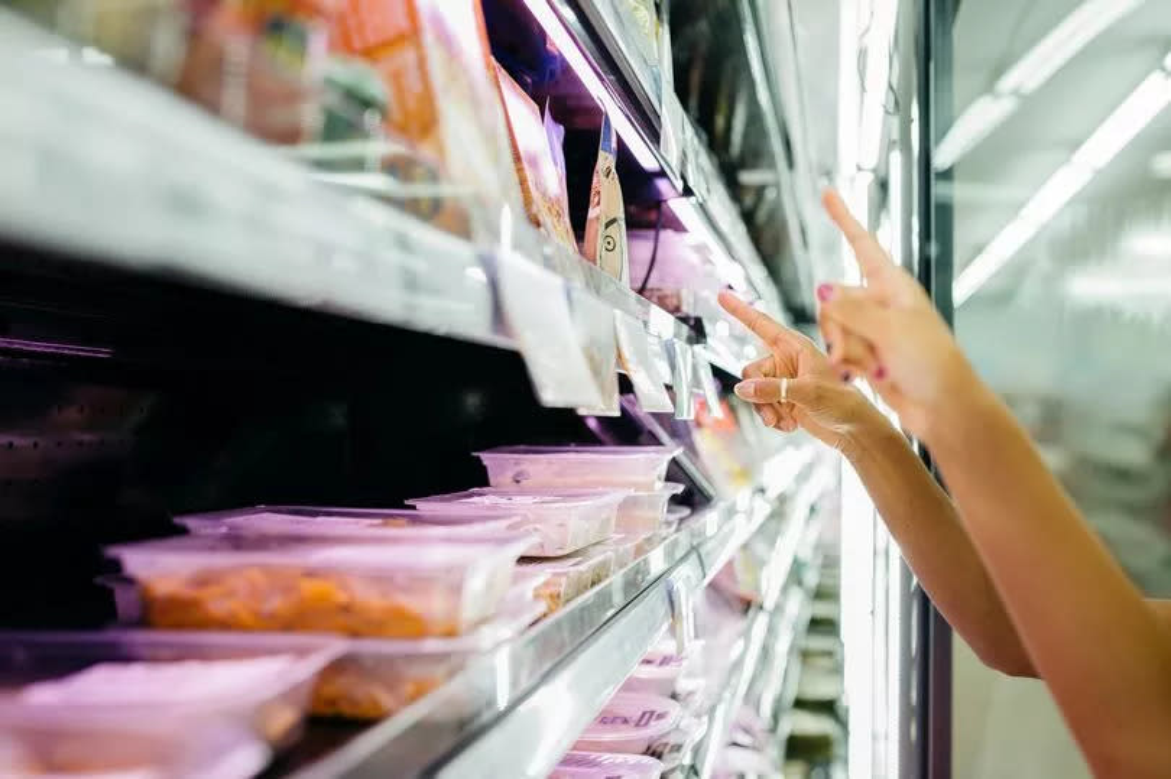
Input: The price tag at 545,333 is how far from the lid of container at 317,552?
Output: 166 mm.
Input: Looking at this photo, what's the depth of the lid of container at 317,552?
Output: 745 mm.
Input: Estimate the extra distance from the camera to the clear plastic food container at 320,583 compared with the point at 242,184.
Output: 153 mm.
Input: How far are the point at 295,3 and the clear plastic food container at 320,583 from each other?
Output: 269 mm.
